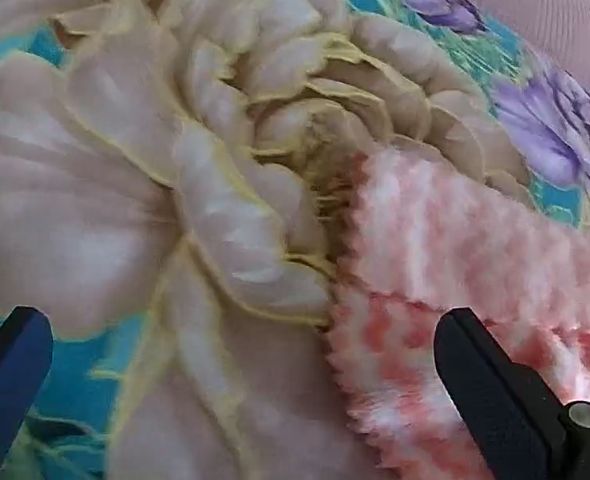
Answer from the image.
Give me the range from the camera to the point at <170, 466>. [centimetres]

The image puts the point at <170, 466> at a depth of 13.8cm.

Of the point at <526, 156> and the point at <275, 257>, which lies nearer to the camera?

Between the point at <526, 156> and the point at <275, 257>, the one closer to the camera is the point at <275, 257>.

Tell me the distance from the viewpoint to the point at <262, 435>. [centimetres]

In this image, the depth of the point at <262, 435> is roughly 15.2cm.

Say the depth of the point at <43, 442>. [centimetres]

From where the picture was taken, the point at <43, 442> is about 12.5cm away.

Depth to the point at <202, 195>, please. [centimetres]

In this image, the depth of the point at <202, 195> is roughly 17.6cm.

Determine whether the point at <379, 144> is positioned at a distance of less than 9cm from the camera. Write 1 for yes and 0 for no.

0

